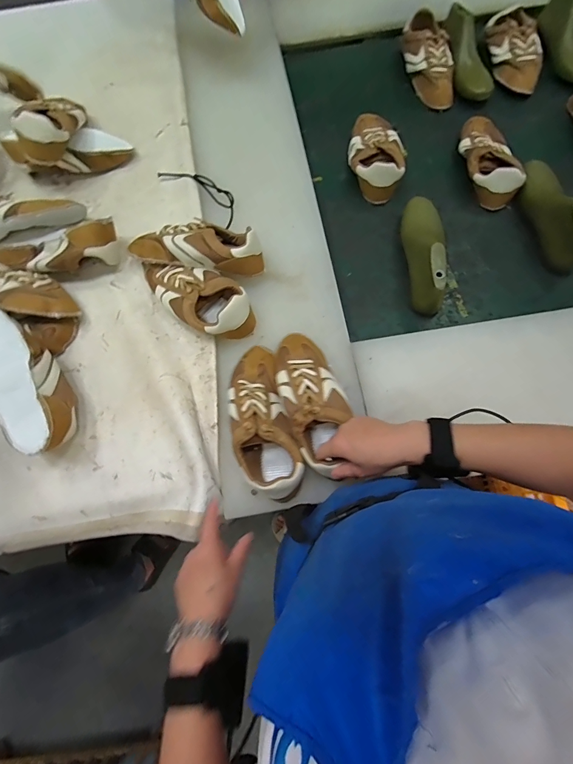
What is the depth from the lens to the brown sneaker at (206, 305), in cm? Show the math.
Edge pixels: (145, 278), (255, 318)
Actual size across the line of sight ≈ 19.7 cm
Size in pixels = sqrt((255 - 145)^2 + (318 - 278)^2) = 117 px
Focal length ≈ 360 px
Distance from the camera = focal length * actual size / size in pixels = 360 * 19.7 / 117 = 60.6 cm
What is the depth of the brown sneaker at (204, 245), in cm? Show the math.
Edge pixels: (130, 243), (264, 261)
Actual size across the line of sight ≈ 23.7 cm
Size in pixels = sqrt((264 - 130)^2 + (261 - 243)^2) = 135 px
Distance from the camera = focal length * actual size / size in pixels = 360 * 23.7 / 135 = 63.2 cm
